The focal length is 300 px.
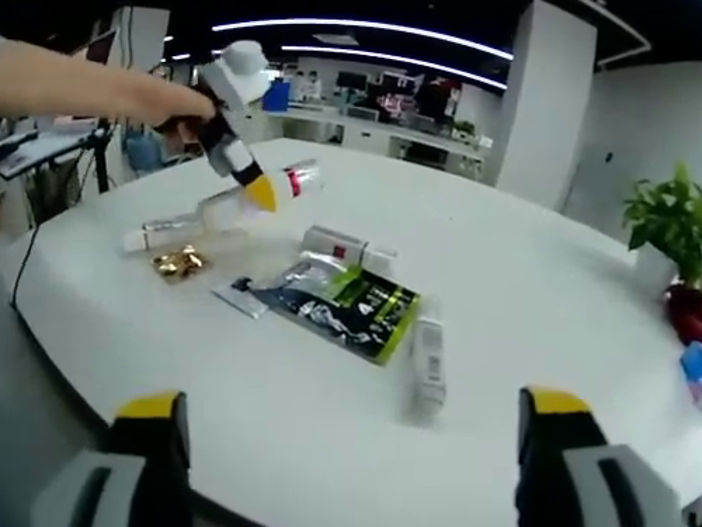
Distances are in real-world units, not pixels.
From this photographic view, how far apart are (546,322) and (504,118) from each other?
2.719m

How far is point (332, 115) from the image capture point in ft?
9.443

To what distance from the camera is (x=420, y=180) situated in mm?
844

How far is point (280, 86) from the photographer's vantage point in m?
2.494

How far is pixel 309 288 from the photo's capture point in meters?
0.307

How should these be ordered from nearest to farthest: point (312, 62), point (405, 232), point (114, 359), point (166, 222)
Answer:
1. point (114, 359)
2. point (166, 222)
3. point (405, 232)
4. point (312, 62)

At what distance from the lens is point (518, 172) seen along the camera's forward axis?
89.21 inches

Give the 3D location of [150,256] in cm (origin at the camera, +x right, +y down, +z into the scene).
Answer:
(-25.2, -0.9, 31.1)

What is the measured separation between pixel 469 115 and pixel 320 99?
2711 mm

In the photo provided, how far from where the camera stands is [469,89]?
14.111ft

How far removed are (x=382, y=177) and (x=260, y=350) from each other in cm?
66.1

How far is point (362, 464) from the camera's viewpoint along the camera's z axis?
16.1 cm

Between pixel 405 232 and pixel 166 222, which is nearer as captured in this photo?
pixel 166 222

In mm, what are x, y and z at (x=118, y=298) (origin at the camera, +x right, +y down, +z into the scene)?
(-244, 37, 238)

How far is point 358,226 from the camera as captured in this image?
476 millimetres

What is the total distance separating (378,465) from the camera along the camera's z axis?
0.161 metres

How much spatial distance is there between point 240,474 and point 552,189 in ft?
9.766

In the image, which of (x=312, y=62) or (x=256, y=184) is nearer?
(x=256, y=184)

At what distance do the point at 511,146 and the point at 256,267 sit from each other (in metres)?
2.604

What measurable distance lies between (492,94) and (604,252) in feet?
16.409

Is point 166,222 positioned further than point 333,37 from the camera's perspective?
No

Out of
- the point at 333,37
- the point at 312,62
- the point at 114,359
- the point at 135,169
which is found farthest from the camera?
the point at 312,62

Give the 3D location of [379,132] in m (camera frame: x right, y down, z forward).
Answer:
(0.231, -1.051, 2.208)
